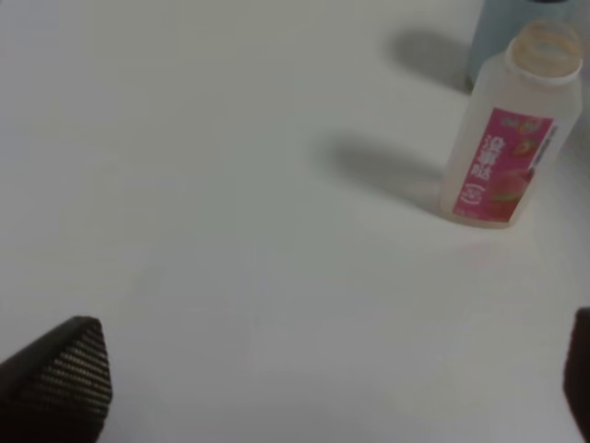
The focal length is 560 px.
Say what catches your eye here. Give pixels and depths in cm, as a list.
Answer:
- bottle (502, 149): 33.7 cm
- teal tumbler (502, 31): 42.6 cm

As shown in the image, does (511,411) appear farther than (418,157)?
No

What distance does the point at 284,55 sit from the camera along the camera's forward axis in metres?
0.517

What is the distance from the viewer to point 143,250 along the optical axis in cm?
36.9

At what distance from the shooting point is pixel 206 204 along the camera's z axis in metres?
0.398

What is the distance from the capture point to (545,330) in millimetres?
347

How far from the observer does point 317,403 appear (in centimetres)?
31.0

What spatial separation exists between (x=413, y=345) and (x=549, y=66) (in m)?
0.174

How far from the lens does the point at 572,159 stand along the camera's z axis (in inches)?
17.60

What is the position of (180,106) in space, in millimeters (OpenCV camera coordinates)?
(-99, -98, 464)

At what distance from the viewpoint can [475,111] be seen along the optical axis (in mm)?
337

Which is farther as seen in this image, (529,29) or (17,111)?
(17,111)

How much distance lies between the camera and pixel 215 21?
1.798ft

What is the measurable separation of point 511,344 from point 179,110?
0.306 metres

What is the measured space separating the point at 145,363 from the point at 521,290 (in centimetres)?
23.8

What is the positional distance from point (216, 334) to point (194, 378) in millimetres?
29

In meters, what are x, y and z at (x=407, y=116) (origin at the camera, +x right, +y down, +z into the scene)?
(0.090, -0.091, 0.470)

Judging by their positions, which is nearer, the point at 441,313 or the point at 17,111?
the point at 441,313
